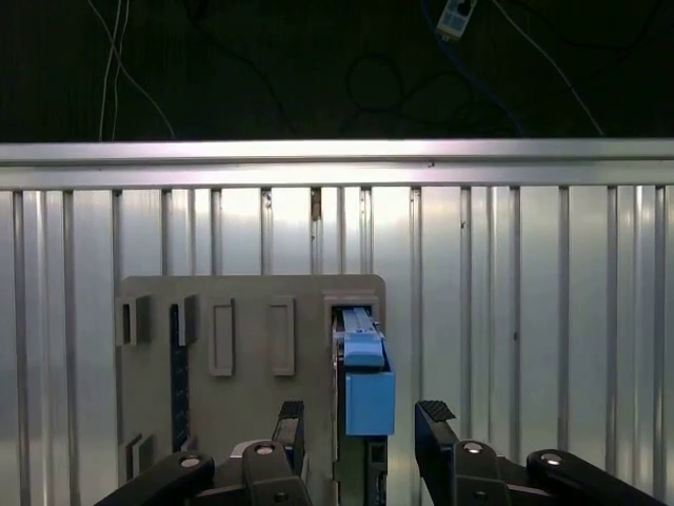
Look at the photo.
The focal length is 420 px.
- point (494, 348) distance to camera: 34 centimetres
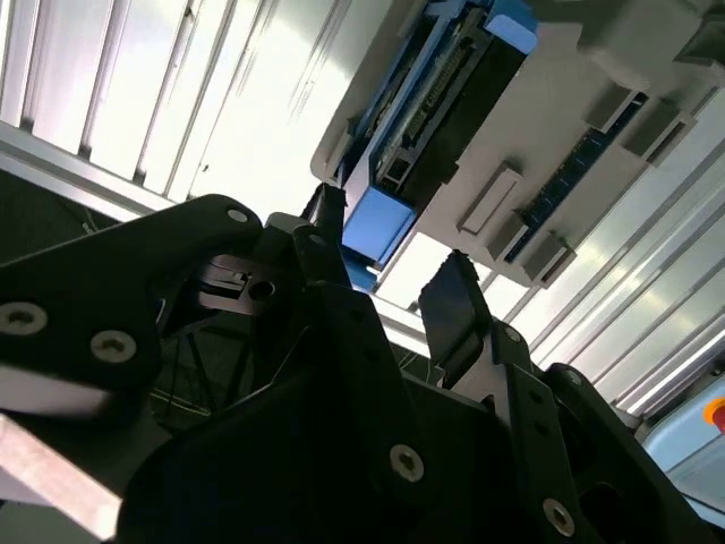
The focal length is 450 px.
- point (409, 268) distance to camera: 37 centimetres
